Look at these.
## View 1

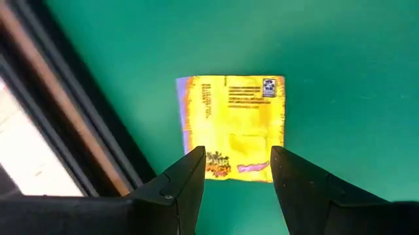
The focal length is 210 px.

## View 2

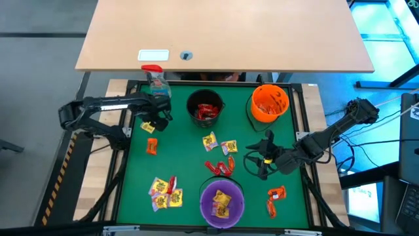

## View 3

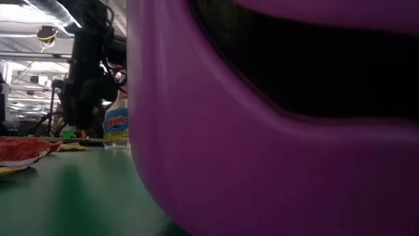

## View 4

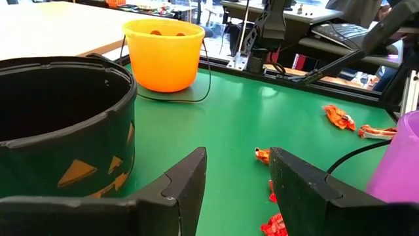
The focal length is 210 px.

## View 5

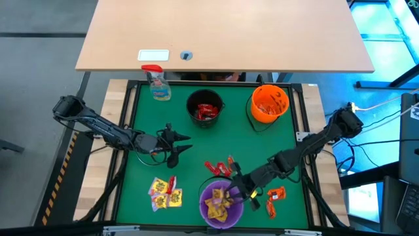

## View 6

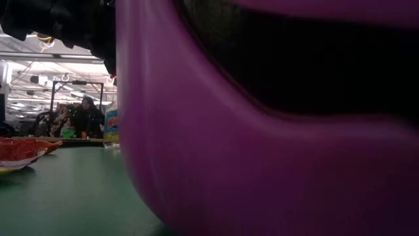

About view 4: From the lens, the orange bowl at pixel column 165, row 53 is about 41.6 cm away.
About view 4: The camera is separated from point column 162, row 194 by 6.1 cm.
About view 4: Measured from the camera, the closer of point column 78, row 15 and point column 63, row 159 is point column 63, row 159.
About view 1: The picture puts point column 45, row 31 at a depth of 16.4 cm.
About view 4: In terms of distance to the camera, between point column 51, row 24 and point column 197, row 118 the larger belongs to point column 51, row 24.
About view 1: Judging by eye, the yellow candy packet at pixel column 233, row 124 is 15.2 cm from the camera.
